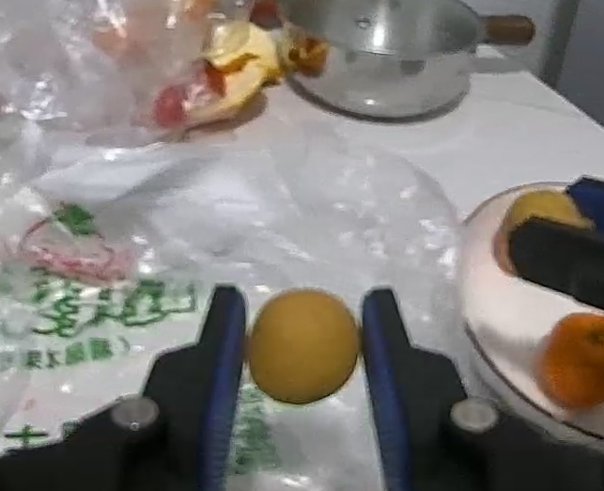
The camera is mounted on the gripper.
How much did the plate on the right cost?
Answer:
I can't tell its price from a photo.
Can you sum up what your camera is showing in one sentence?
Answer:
My gripper is around a round yellow-orange object above a white surface covered with clear plastic bags, with a metal pot behind and a plate of fruit to the right.
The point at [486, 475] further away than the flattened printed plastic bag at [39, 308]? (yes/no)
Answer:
no
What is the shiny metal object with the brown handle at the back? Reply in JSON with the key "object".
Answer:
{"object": "pot"}
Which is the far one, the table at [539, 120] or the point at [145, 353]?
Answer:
the table at [539, 120]
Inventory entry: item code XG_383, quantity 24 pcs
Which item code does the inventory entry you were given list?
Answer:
Item code XG_383.
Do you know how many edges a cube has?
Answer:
A cube has 12 edges.
